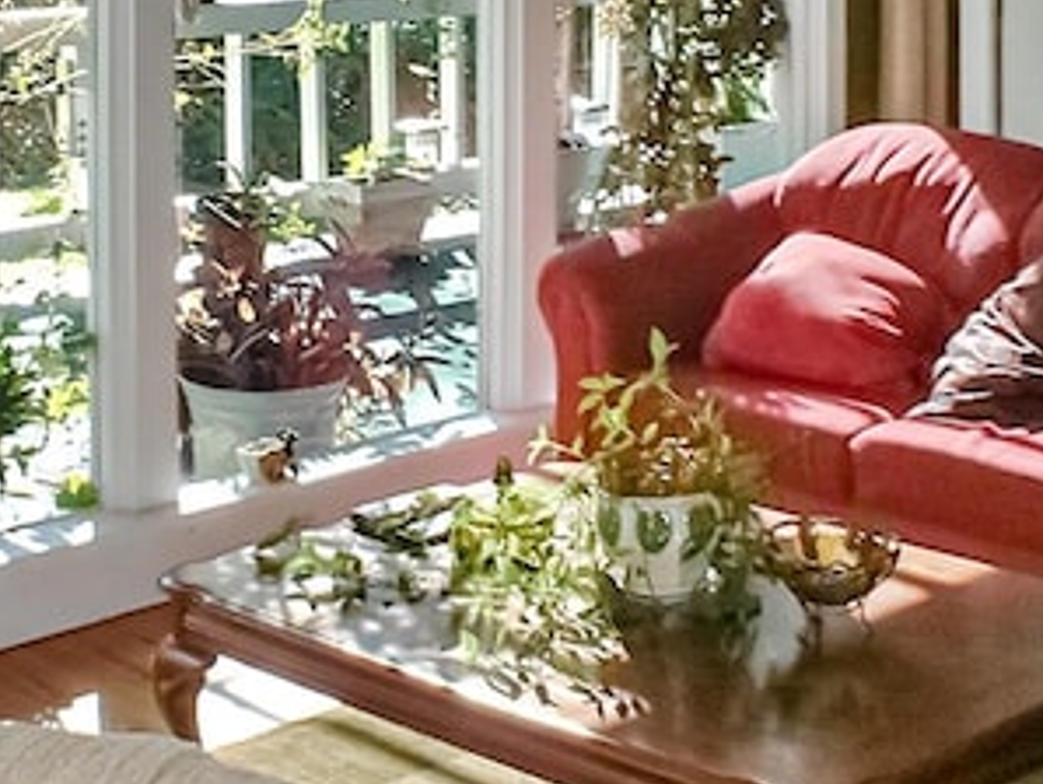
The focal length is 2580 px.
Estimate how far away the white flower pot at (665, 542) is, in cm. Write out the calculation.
Endpoints: (597, 530), (720, 530)
Actual size ≈ 17.0 cm
Apparent size = 720 − 597 = 123 px
Distance from the camera = focal length × actual size / apparent size = 2580 × 17.0 / 123 = 356.6 cm
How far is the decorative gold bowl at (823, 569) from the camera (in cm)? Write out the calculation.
Endpoints: (763, 538), (896, 567)
Actual size ≈ 18.7 cm
Apparent size = √((896 − 763)² + (567 − 538)²) = 136 px
Distance from the camera = focal length × actual size / apparent size = 2580 × 18.7 / 136 = 354.8 cm
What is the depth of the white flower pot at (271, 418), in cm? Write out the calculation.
Endpoints: (189, 428), (338, 431)
Actual size ≈ 31.0 cm
Apparent size = √((338 − 189)² + (431 − 428)²) = 149 px
Distance from the camera = focal length × actual size / apparent size = 2580 × 31.0 / 149 = 536.8 cm
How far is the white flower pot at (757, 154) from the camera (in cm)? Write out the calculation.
Endpoints: (751, 121), (751, 182)
Actual size ≈ 15.0 cm
Apparent size = 182 − 121 = 61 px
Distance from the camera = focal length × actual size / apparent size = 2580 × 15.0 / 61 = 634.4 cm
